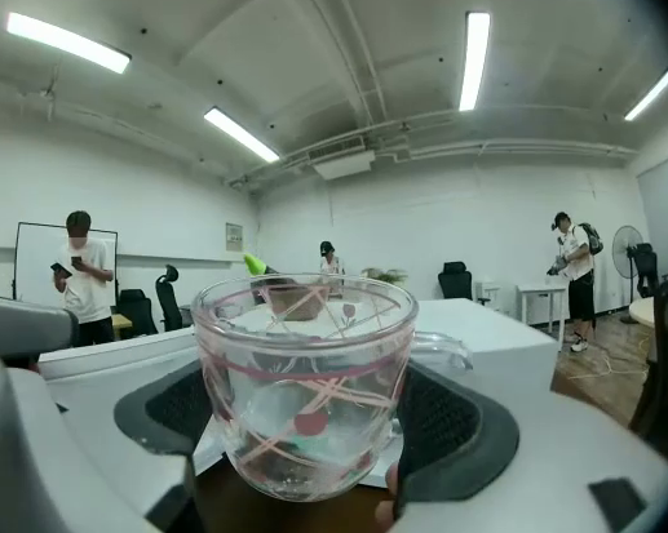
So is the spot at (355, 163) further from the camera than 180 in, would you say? No.
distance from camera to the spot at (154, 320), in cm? About 214.8 cm.
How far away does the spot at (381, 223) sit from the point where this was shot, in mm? About 3472 mm.
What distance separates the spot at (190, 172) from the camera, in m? About 2.741 m.
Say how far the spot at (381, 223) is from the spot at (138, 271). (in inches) About 157.3 in.
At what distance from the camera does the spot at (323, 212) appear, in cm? About 386.0 cm.
